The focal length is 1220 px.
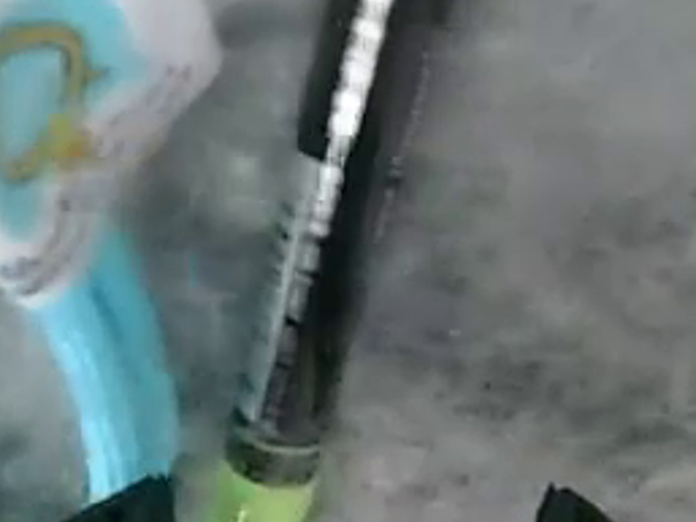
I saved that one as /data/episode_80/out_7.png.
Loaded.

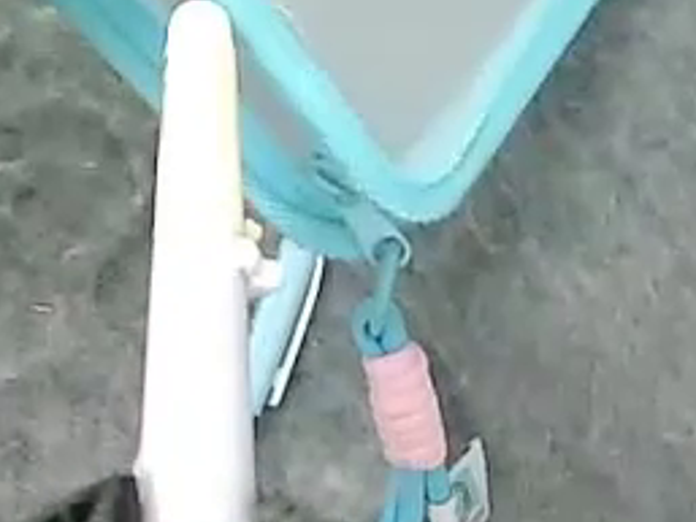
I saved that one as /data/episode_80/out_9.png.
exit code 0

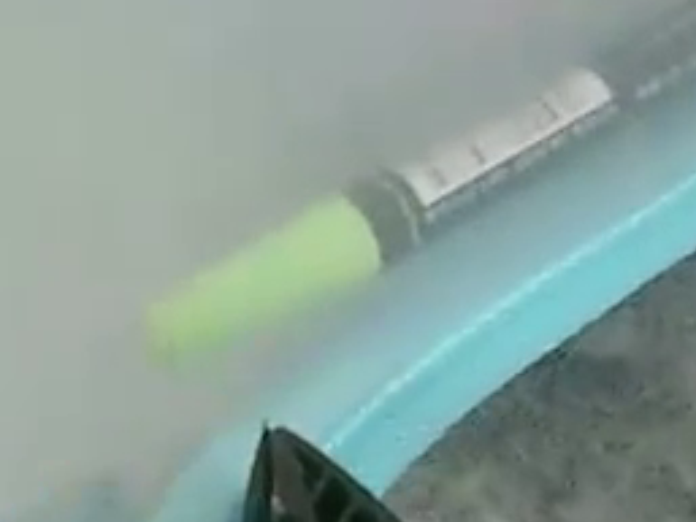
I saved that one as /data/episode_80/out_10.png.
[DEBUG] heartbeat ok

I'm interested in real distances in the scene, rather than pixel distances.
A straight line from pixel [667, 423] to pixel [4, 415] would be 96 mm long.
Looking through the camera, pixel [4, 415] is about 153 mm away.
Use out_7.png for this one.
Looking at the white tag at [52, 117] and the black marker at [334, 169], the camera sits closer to the white tag.
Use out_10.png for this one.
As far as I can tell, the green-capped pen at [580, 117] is 172 mm from the camera.
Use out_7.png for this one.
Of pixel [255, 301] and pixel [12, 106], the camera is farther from pixel [255, 301].
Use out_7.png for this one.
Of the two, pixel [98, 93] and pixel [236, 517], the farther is pixel [236, 517].
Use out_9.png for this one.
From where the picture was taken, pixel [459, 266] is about 348 mm away.
